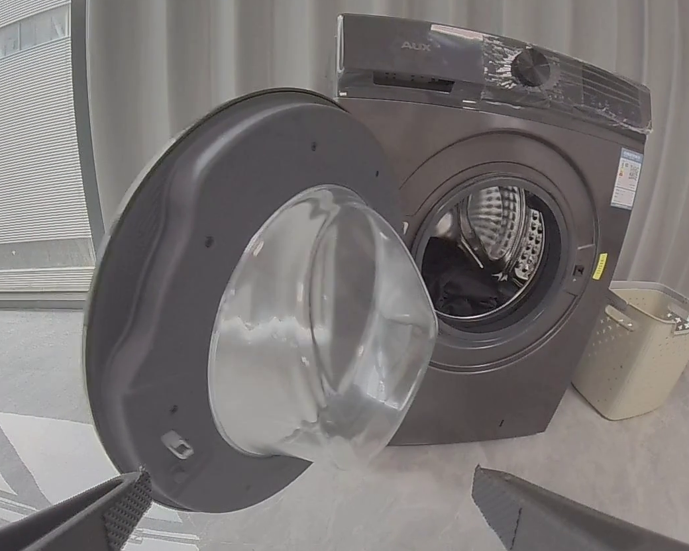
Along the viewing direction, how far away is the point at (450, 494)? [cm] Number only.
63.8
Is the point at (315, 159) farther from the camera than the point at (168, 546), or is it the other way around?
point at (168, 546)
Depth check: is the point at (75, 57) in front of the point at (11, 242) from the camera's point of view?
Yes
Work out how far the point at (315, 159) is from the point at (75, 57). [cm] Number only.
116.2
